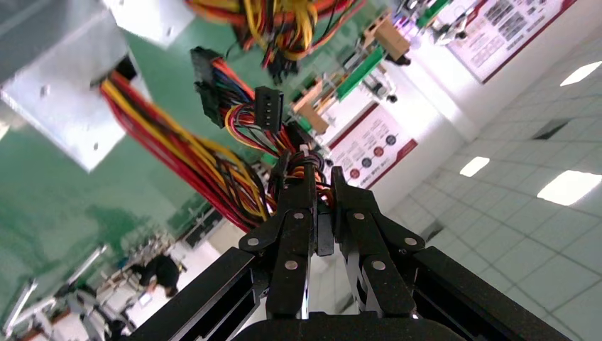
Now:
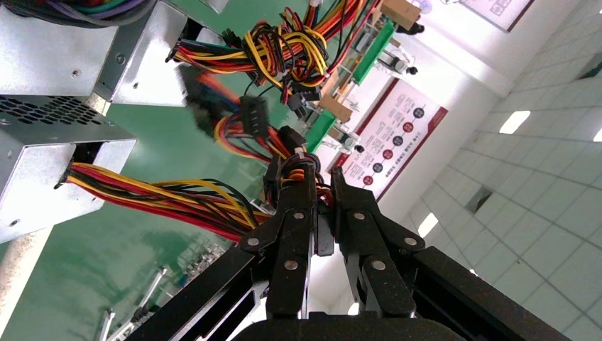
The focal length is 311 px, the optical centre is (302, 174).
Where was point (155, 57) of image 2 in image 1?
out of view
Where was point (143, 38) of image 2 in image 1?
out of view
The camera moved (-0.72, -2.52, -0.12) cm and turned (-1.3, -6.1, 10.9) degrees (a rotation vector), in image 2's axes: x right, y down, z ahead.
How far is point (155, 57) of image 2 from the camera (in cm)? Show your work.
Same point in image 1: out of view, so can't triangulate
Depth ≈ 20.5 cm
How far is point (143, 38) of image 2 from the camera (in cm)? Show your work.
Same point in image 1: out of view, so can't triangulate
Depth ≈ 18.5 cm
